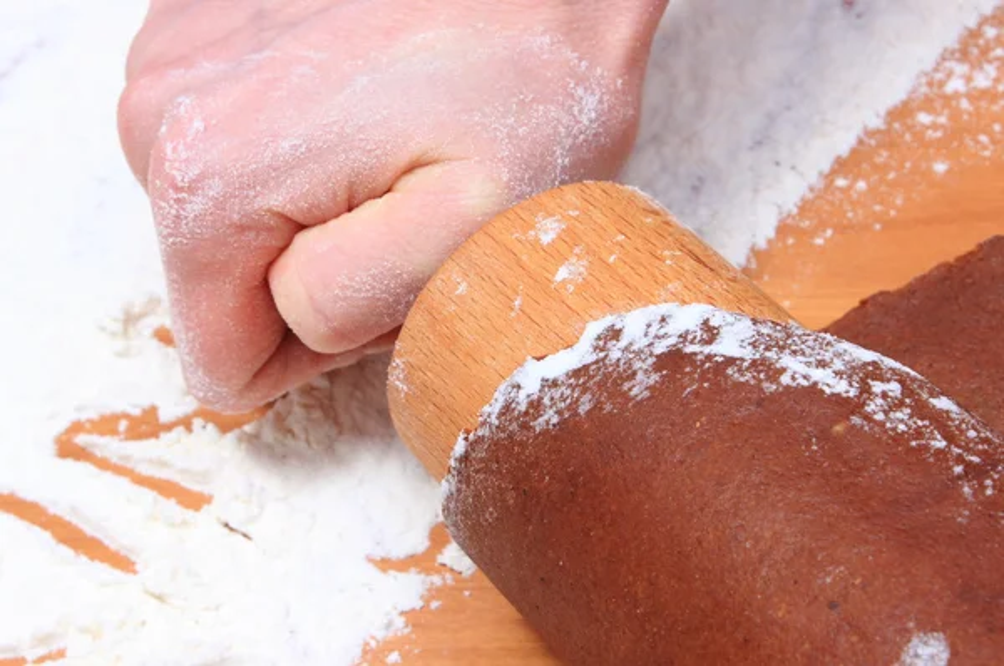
- Determine whether the wooden rolling pin at column 542, row 300 is positioned farther from the camera than point column 822, row 153. Write 1 for yes and 0 for no.
= 0
- Of the two, point column 700, row 54 and point column 280, row 255, which is closest to the camera?
= point column 280, row 255
- Estimate how far from the lens point column 712, row 422 is. I need it in centimetres. Just the number.
= 28.8
- In the actual world, the wooden rolling pin at column 542, row 300 is how far from point column 822, row 153? I need it in centimetres. Just the number.
= 13.4
- Could you work out the distance between point column 700, row 54 and point column 280, row 255? I need it in centimetres. Just the number.
= 13.4
